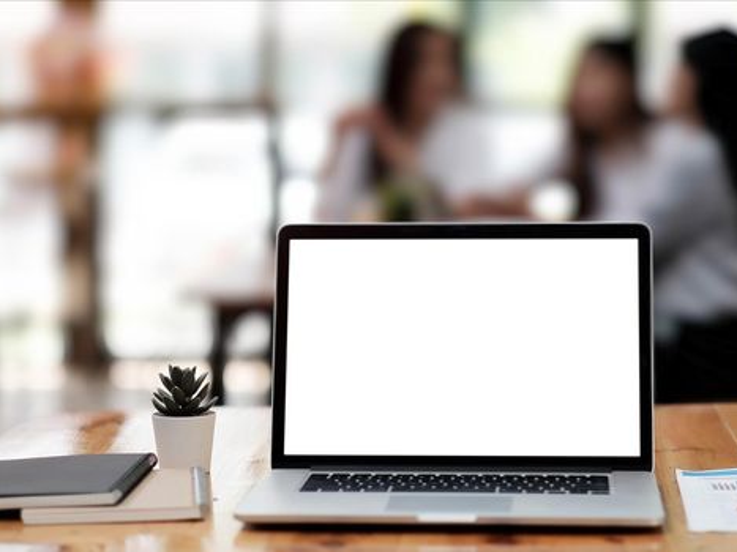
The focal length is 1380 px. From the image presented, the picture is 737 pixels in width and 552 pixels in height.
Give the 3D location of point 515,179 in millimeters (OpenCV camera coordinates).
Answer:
(528, -349, 4966)

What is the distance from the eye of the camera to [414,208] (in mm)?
4647

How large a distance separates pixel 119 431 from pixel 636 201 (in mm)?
3090

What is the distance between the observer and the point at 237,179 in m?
5.16

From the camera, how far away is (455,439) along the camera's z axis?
1.38 metres

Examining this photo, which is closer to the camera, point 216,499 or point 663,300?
point 216,499

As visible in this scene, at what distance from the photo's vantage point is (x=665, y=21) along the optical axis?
4.96 m

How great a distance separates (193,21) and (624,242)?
3.98 m

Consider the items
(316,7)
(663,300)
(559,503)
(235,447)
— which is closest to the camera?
(559,503)

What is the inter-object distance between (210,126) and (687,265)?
1932 mm

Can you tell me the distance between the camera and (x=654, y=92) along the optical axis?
4896mm

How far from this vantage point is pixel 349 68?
16.6 ft

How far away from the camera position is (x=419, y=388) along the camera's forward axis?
1.40m

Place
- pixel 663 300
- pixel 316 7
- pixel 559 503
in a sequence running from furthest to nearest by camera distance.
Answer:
pixel 316 7 → pixel 663 300 → pixel 559 503

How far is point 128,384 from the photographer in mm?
5287

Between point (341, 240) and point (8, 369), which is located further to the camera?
point (8, 369)

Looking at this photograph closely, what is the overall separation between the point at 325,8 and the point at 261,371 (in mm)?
1375

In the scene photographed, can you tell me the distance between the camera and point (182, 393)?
4.75 feet

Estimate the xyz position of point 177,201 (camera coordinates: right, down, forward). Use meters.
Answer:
(-0.72, -0.28, 5.21)

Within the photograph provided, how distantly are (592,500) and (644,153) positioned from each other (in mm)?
3543

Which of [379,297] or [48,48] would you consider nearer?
[379,297]

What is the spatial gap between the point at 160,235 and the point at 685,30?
6.81 feet

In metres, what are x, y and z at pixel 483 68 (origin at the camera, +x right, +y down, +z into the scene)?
(0.42, -0.75, 5.01)
